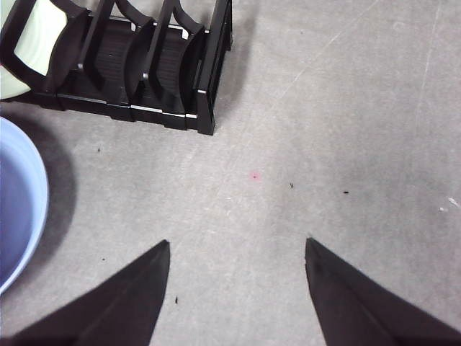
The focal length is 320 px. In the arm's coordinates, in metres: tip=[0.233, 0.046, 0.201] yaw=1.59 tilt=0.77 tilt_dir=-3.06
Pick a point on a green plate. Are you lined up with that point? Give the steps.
Green plate: at (29, 43)
Going straight down, the gripper lands at: (246, 284)
Error right in the image ≈ -0.213 m
Error up in the image ≈ 0.220 m
Image right, in the arm's axes = (cos(yaw), sin(yaw)) = (cos(1.59), sin(1.59)) = (-0.019, 1.000)
Image up, in the arm's axes = (-sin(yaw), cos(yaw)) = (-1.000, -0.019)
Move = error right × image right + error up × image up = -0.213 × (-0.019, 1.000) + 0.220 × (-1.000, -0.019) = (-0.216, -0.217) m
Goal = tip + move = (0.233, 0.046) + (-0.216, -0.217) = (0.017, -0.171) m
Length of the move = √((-0.216)² + (-0.217)²) = 0.306 m
Lined up (within 0.02 m)? 0.306 ≥ 0.02, so no
